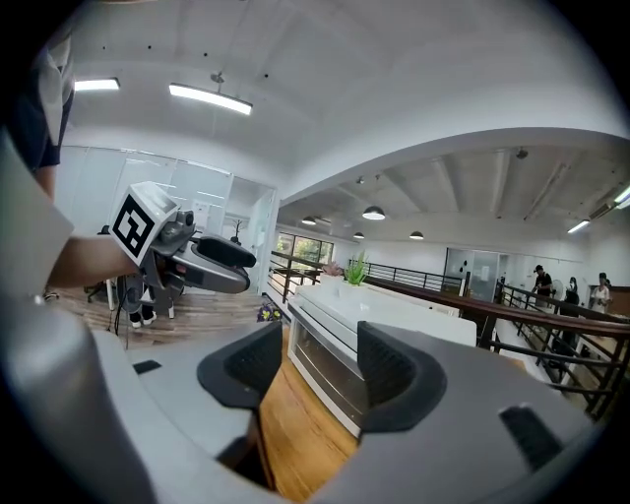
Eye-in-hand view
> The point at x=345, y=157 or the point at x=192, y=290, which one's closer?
The point at x=345, y=157
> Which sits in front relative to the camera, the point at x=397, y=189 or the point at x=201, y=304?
The point at x=201, y=304
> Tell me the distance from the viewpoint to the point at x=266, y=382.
0.2 feet
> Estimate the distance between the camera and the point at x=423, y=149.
3.2 feet
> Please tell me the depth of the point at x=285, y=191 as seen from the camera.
9.9 feet
